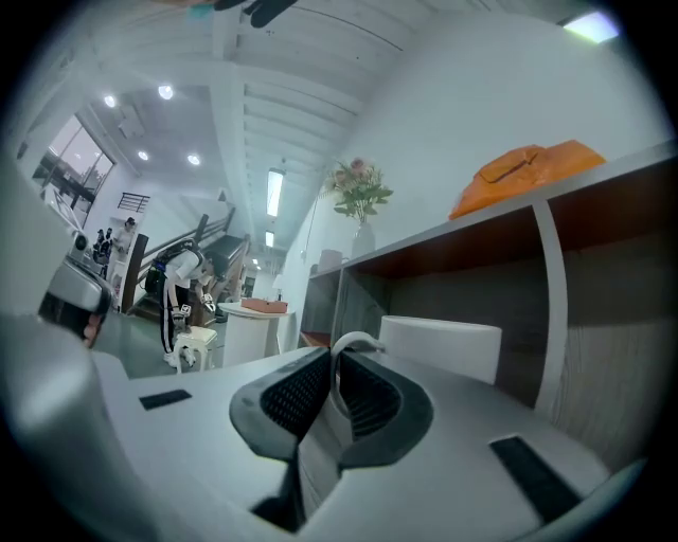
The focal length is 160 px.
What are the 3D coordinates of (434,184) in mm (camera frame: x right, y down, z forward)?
(210, -188, 297)

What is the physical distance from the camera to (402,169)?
41.5cm

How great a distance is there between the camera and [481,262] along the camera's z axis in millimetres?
174

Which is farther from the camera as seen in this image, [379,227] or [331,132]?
[331,132]

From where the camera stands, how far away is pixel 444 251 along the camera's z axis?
6.72 inches

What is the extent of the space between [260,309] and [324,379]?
1.08 m

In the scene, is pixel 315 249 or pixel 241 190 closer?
pixel 315 249

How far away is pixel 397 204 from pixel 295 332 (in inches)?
52.35

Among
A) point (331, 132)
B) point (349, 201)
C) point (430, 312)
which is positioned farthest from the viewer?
point (331, 132)

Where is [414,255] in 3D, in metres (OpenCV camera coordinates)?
(0.102, -0.019, 0.203)

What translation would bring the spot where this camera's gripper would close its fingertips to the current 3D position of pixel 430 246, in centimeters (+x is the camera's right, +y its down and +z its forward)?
(11.0, -8.0, 5.9)

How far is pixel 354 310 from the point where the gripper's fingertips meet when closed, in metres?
0.23

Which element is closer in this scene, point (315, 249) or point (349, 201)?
point (349, 201)

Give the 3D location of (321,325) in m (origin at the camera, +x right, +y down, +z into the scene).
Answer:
(-0.070, 0.221, 0.614)

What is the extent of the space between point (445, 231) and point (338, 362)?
145 mm

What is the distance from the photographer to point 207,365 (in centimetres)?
101.9

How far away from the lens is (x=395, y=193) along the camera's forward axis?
1.403ft

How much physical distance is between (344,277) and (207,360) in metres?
1.50

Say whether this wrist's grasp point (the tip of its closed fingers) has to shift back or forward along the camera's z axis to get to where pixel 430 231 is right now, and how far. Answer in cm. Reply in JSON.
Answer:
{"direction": "forward", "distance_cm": 4.3}

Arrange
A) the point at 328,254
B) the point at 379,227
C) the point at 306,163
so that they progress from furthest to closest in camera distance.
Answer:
1. the point at 306,163
2. the point at 328,254
3. the point at 379,227

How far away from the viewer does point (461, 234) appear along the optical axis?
0.415 feet

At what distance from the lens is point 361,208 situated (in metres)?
0.41

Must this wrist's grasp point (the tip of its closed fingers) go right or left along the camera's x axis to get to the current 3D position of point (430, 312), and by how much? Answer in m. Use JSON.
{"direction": "right", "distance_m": 0.175}

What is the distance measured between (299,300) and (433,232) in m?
1.48

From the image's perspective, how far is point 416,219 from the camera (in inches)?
13.15

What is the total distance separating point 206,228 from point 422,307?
17.212 feet

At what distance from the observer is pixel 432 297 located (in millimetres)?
267
